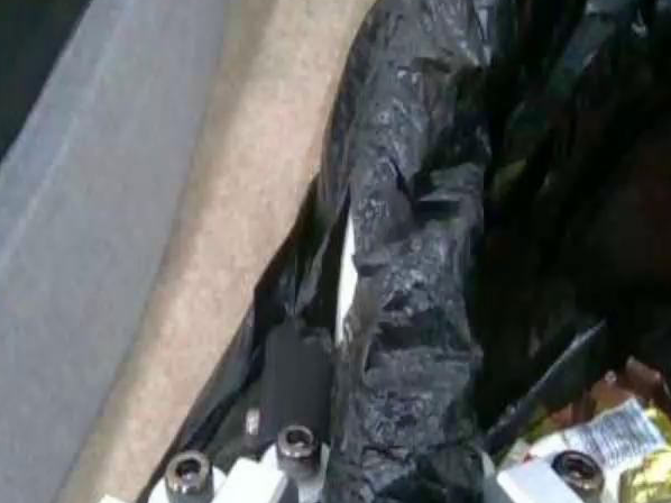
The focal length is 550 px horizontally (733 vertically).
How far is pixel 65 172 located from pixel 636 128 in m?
0.40

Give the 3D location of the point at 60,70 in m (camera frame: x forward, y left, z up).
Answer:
(0.447, 0.229, 0.113)

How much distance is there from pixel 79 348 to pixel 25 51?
187 millimetres

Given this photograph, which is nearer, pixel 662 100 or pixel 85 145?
pixel 662 100

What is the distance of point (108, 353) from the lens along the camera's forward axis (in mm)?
503

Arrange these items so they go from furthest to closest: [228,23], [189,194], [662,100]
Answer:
[228,23]
[189,194]
[662,100]

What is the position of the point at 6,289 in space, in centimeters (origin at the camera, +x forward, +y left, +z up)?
(38.4, 24.2, -2.0)

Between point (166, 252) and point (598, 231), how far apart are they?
46.3cm

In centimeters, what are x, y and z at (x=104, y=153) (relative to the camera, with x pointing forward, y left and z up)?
(47.3, 20.3, 6.5)

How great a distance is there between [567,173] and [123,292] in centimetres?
42.9

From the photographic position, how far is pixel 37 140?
16.50 inches

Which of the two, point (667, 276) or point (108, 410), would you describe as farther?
point (108, 410)

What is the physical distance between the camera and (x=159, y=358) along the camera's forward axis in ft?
1.72

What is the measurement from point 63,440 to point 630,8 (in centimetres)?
47.3

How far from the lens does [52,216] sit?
420 mm

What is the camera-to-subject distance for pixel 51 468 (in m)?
0.45

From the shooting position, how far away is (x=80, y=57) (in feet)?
1.50

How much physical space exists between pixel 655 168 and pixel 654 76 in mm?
28

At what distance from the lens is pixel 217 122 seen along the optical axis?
0.66m

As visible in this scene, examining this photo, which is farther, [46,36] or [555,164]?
[46,36]

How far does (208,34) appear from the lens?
26.27 inches

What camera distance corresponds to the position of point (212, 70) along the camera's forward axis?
679mm

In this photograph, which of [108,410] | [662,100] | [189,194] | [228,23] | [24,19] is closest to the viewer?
[662,100]
